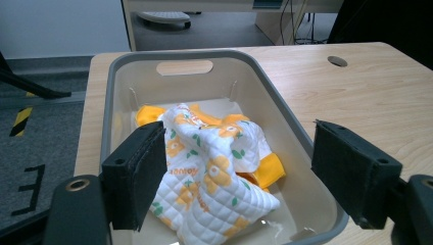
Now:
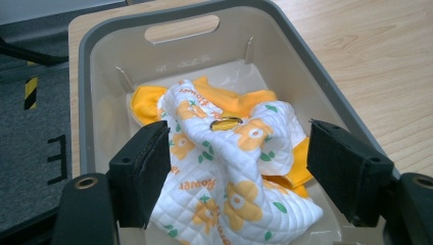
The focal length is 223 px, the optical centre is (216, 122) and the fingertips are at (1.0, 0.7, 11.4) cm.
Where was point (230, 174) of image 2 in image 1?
[210, 153]
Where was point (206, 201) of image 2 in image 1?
[189, 184]
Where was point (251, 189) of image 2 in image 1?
[225, 161]
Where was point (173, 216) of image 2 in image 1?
[161, 195]
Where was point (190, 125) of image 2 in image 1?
[184, 127]
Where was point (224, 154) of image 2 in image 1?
[208, 140]
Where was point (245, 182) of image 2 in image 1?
[221, 156]
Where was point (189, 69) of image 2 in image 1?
[185, 100]
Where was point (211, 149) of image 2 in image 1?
[199, 140]
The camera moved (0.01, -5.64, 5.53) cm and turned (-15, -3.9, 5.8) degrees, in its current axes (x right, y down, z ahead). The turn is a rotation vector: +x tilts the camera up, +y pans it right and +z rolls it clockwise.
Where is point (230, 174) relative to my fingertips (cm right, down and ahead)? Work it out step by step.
In image 1: (210, 153)
Lens distortion: small
Without the rotation = (210, 153) rotated by (15, 3.9, -5.8) degrees = (225, 94)
Disparity in y = 94 - 174 = -80 px
Pixels from centre = 94 - 122 = -28 px
Depth = (focal length · move down - pixels from centre · move ahead) / disparity = (223 · (-5.64) - (-28) · 5.53) / (-80) = (-1257.72 - (-154.84)) / (-80) = -1102.88 / (-80) = 13.8 cm
Right of the camera = (x - centre x) · depth / focal length = (230 - 216) · 13.8 / 223 = 0.9 cm
Down from the camera = (y - centre y) · depth / focal length = (174 - 122) · 13.8 / 223 = 3.2 cm
Offset = (right, down, depth) - fingertips = (0.9, 3.2, 13.8) - (1.0, 0.7, 11.4) = (-0.1, 2.5, 2.4) cm
Between the fingers? no
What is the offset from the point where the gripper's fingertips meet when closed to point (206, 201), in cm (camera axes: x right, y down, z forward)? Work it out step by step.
In image 1: (189, 184)
Lens distortion: small
Without the rotation = (189, 184) rotated by (15, 3.9, -5.8) degrees = (208, 126)
Disparity in y = 126 - 201 = -75 px
Pixels from centre = 126 - 122 = 4 px
Depth = (focal length · move down - pixels from centre · move ahead) / disparity = (223 · (-5.64) - 4 · 5.53) / (-75) = (-1257.72 - 22.12) / (-75) = -1279.84 / (-75) = 17.1 cm
Right of the camera = (x - centre x) · depth / focal length = (206 - 216) · 17.1 / 223 = -0.8 cm
Down from the camera = (y - centre y) · depth / focal length = (201 - 122) · 17.1 / 223 = 6.1 cm
Offset = (right, down, depth) - fingertips = (-0.8, 6.1, 17.1) - (1.0, 0.7, 11.4) = (-1.8, 5.4, 5.7) cm
Between the fingers? no
